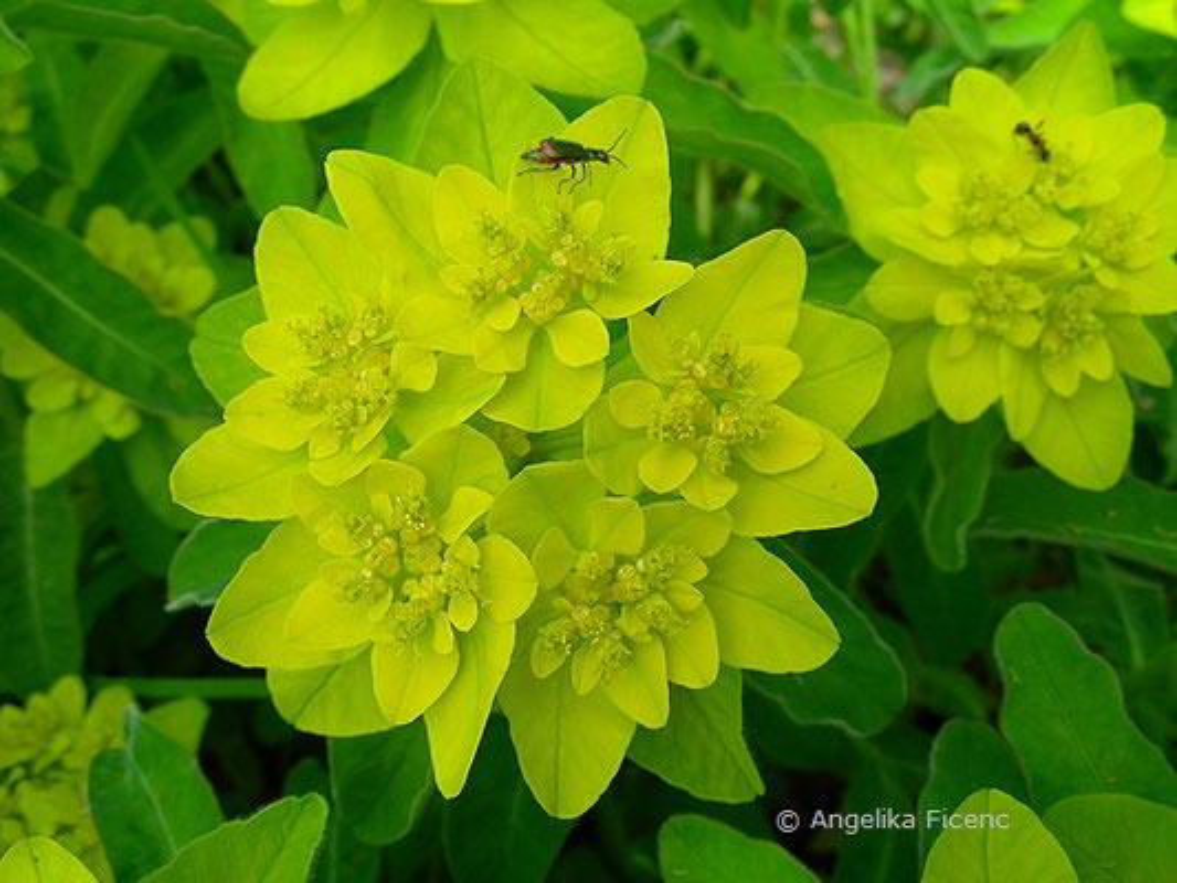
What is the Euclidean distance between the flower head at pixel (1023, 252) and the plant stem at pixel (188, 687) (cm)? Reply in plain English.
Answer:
The distance of the flower head at pixel (1023, 252) from the plant stem at pixel (188, 687) is about 10.8 cm.
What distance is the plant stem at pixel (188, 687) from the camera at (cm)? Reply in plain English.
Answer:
The plant stem at pixel (188, 687) sits 22.3 cm from the camera.
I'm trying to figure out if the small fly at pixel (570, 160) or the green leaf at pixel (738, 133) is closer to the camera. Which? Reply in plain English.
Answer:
From the camera's viewpoint, the closer of the small fly at pixel (570, 160) and the green leaf at pixel (738, 133) is the small fly.
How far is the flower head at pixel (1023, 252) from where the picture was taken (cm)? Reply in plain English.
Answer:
The camera's distance to the flower head at pixel (1023, 252) comes out to 18.6 cm.
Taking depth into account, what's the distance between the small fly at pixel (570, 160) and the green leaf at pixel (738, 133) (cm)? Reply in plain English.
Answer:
The distance of the small fly at pixel (570, 160) from the green leaf at pixel (738, 133) is about 3.8 cm.
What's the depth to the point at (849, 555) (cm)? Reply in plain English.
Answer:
The point at (849, 555) lies at roughly 21.6 cm from the camera.
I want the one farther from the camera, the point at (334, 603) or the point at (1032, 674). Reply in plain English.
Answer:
When the point at (334, 603) and the point at (1032, 674) are compared by camera distance, the farther is the point at (1032, 674).
